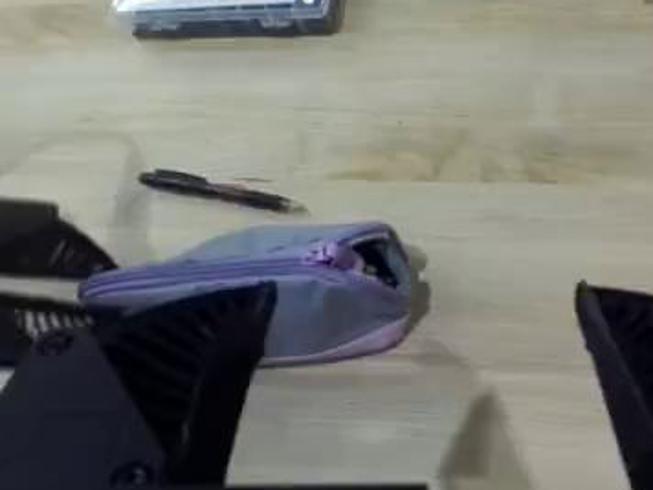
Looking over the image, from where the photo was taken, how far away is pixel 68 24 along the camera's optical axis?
67.0 centimetres

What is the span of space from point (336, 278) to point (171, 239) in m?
0.20

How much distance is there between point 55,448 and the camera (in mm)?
122

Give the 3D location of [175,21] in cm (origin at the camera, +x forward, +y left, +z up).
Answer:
(59.6, 12.7, 19.2)

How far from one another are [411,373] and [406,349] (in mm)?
17

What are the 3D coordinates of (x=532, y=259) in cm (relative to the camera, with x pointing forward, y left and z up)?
(45.3, -14.3, -1.0)

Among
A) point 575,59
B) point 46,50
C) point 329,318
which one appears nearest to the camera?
point 329,318

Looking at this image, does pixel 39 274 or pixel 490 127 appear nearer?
pixel 39 274

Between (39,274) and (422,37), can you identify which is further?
(422,37)

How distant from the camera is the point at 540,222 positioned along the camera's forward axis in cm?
46.0

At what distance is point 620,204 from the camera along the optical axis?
0.45 metres

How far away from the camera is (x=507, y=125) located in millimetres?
494

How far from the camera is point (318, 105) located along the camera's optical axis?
0.55 m

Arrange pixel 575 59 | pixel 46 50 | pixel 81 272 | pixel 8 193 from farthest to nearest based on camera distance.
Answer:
pixel 46 50, pixel 8 193, pixel 575 59, pixel 81 272

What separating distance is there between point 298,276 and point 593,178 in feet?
0.74

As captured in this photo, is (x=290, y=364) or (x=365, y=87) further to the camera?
(x=365, y=87)

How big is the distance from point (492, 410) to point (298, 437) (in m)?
0.13

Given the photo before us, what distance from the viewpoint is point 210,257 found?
1.387 feet

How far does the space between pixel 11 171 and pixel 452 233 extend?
0.39 meters

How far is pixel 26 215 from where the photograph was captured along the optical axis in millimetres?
445

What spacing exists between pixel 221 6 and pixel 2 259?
0.888 ft

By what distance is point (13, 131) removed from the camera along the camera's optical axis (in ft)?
2.11

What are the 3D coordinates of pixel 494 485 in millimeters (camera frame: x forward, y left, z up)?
(412, -105, -151)
